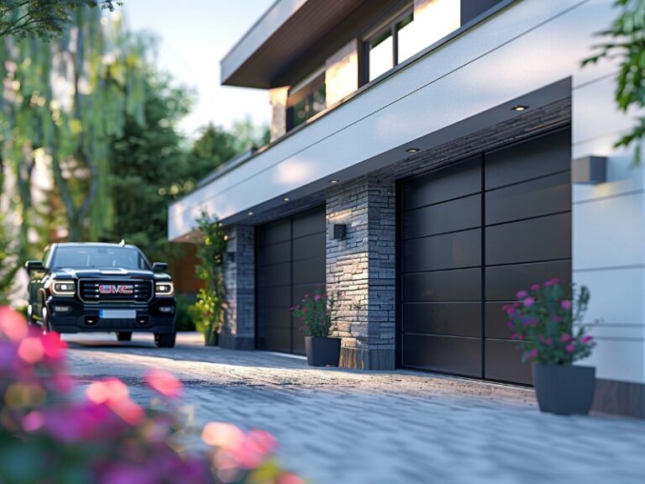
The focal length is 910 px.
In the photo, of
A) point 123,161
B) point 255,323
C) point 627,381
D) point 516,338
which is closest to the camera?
point 627,381

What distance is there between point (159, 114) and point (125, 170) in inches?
105

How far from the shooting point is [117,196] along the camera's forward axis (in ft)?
117

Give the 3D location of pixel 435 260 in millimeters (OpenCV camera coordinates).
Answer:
(1506, 252, 12180)

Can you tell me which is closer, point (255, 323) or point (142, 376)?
point (142, 376)

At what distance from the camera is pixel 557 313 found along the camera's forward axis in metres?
7.70

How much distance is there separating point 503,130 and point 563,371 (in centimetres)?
338

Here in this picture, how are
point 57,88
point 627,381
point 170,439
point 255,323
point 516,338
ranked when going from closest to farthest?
point 170,439, point 627,381, point 516,338, point 255,323, point 57,88

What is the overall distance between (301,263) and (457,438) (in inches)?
411

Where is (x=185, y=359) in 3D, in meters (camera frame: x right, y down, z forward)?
(-2.17, 1.85, 14.41)

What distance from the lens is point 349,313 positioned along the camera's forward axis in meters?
13.4

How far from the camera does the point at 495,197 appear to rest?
35.3 feet

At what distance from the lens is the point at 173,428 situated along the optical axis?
8.10ft

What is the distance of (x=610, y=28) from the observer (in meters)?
7.14

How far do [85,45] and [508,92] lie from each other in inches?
915

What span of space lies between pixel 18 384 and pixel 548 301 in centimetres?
614

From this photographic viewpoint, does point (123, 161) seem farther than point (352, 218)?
Yes

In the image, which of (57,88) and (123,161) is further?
(123,161)

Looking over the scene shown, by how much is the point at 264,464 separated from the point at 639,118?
14.0 ft

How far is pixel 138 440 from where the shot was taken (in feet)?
7.36

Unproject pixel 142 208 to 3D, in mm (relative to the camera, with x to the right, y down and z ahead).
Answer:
(-7135, -1314, 36188)

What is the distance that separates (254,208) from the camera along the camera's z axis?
16547 millimetres

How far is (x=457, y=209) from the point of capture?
11602 millimetres
